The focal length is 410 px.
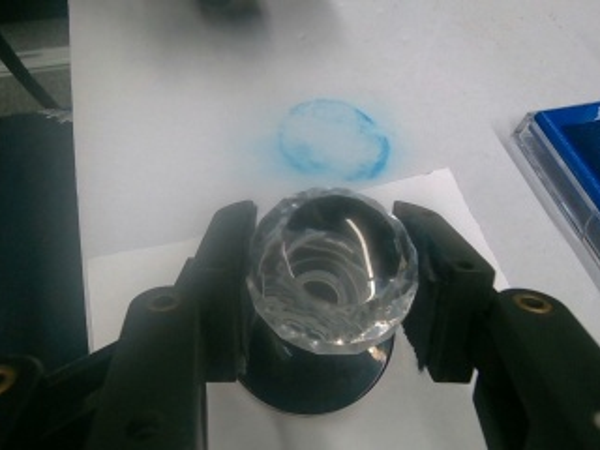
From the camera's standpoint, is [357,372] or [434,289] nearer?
[434,289]

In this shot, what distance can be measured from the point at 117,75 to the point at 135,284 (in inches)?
4.11

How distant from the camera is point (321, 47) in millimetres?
208

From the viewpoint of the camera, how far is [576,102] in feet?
0.677

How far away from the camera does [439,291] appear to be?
0.077 metres

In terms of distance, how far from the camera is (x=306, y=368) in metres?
0.097

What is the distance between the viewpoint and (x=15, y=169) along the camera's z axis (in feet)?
0.624

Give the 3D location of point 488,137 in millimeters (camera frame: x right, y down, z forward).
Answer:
(87, -40, 189)

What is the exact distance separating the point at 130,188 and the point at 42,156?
76mm

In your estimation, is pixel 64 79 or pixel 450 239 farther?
pixel 64 79

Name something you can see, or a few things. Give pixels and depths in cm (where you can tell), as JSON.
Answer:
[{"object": "small white paper slip", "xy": [165, 272], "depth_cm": 14.3}, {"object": "clear faceted knob", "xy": [334, 272]}]

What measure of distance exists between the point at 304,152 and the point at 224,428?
109mm

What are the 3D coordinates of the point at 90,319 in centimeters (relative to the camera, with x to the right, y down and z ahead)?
(-7.0, 3.2, 13.5)

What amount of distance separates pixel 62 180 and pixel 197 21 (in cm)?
10.5

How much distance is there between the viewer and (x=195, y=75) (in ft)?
0.624

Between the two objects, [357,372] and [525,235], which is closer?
[357,372]

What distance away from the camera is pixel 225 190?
162mm

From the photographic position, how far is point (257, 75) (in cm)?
19.4
